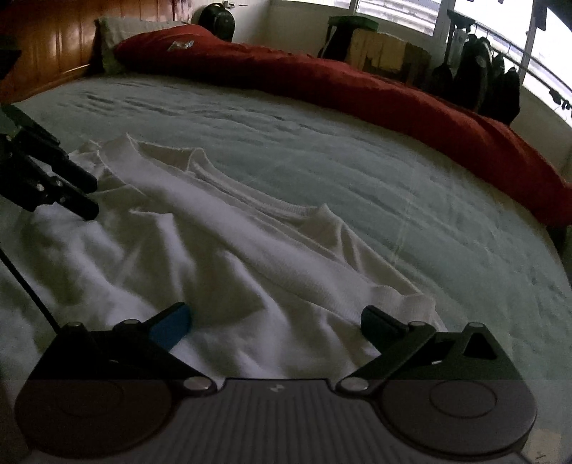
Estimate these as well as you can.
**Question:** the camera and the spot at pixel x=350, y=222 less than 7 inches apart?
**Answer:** Nope.

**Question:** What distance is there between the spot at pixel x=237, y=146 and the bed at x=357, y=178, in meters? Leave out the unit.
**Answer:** 0.168

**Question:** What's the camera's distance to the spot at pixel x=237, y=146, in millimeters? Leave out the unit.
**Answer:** 349

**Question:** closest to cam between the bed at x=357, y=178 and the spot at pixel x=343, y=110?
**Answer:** bed at x=357, y=178

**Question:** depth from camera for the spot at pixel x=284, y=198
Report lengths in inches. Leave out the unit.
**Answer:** 10.6

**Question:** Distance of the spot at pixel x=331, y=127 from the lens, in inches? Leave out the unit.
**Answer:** 18.2

